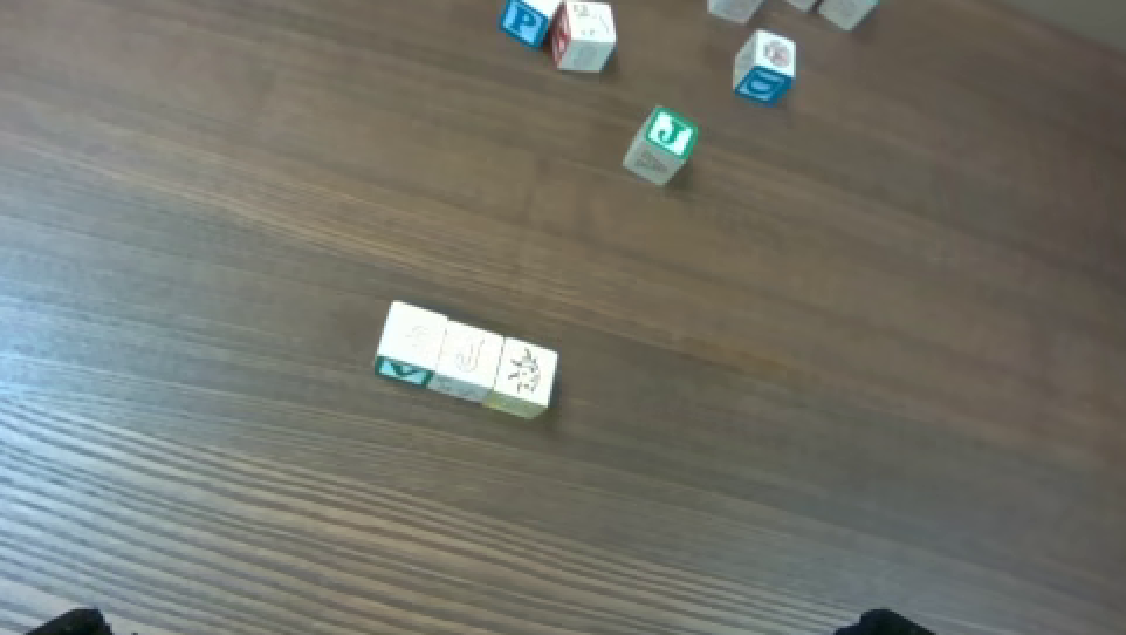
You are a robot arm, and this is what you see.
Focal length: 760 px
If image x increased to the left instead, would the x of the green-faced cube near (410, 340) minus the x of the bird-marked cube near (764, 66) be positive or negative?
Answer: positive
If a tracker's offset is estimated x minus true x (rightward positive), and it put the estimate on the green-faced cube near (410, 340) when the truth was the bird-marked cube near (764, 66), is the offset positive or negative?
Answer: negative
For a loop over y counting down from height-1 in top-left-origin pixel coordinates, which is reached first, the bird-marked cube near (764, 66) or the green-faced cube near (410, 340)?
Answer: the green-faced cube
